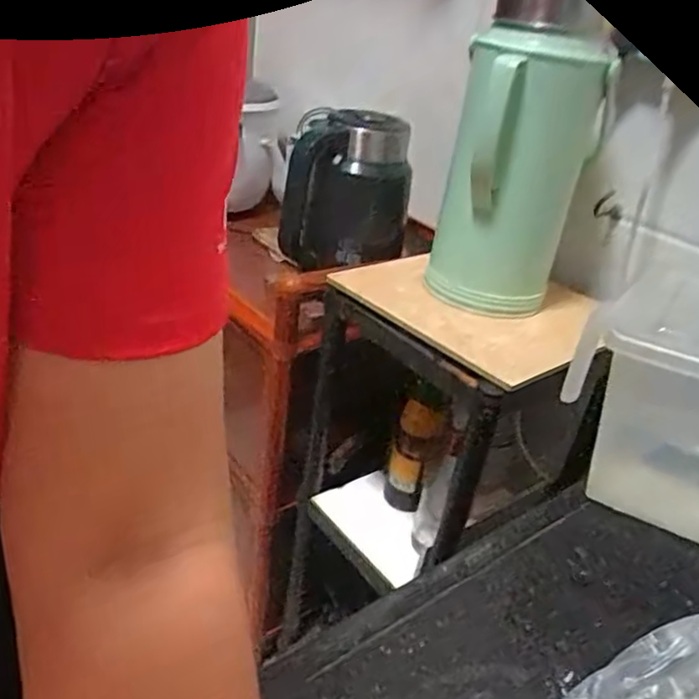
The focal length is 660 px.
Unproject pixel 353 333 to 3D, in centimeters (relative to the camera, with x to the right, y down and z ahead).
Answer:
(0.5, -2.1, 85.1)

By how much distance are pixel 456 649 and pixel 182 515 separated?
225mm

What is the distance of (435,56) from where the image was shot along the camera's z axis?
1042mm

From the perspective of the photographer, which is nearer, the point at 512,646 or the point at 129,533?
the point at 129,533

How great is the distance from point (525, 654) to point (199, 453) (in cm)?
25.7

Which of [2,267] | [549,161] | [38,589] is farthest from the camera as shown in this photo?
[549,161]

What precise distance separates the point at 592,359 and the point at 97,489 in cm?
38.3

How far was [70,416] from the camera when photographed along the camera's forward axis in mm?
263

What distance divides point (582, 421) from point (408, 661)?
238 mm

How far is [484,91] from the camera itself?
2.284ft

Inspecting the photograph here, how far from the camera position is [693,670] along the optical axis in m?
0.36

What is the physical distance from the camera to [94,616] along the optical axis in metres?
0.24

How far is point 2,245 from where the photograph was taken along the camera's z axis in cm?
19.3

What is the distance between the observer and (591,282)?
0.85 metres

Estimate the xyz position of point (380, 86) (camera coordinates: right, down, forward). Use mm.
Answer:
(51, -423, 1066)

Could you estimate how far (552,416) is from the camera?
58.2 centimetres

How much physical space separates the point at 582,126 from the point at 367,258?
1.042 feet

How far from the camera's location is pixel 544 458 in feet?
1.94

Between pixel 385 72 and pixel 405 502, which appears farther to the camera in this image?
pixel 385 72

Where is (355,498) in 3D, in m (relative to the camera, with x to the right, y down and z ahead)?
(0.010, 0.227, 1.011)

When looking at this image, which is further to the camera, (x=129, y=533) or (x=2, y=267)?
(x=129, y=533)

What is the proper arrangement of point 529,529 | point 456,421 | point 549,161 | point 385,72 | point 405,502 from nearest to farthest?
point 529,529
point 549,161
point 456,421
point 405,502
point 385,72

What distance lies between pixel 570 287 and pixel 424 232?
26.8 centimetres
